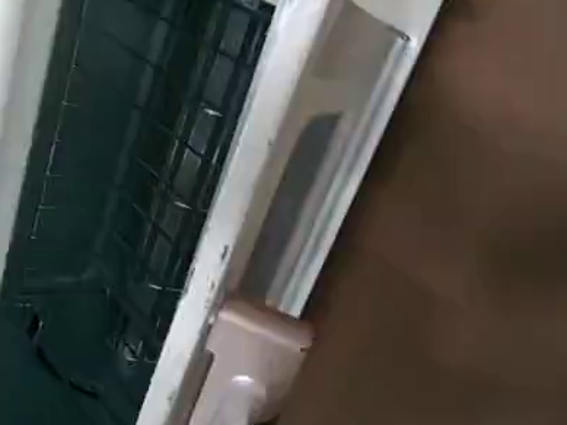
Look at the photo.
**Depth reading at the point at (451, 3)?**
about 27.9 centimeters

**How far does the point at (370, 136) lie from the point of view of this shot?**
about 27.9 centimeters

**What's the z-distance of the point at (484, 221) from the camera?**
about 26.2 centimeters

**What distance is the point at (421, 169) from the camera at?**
about 28.7 centimeters

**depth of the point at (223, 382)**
about 15.8 centimeters

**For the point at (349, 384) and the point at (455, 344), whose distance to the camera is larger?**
the point at (349, 384)

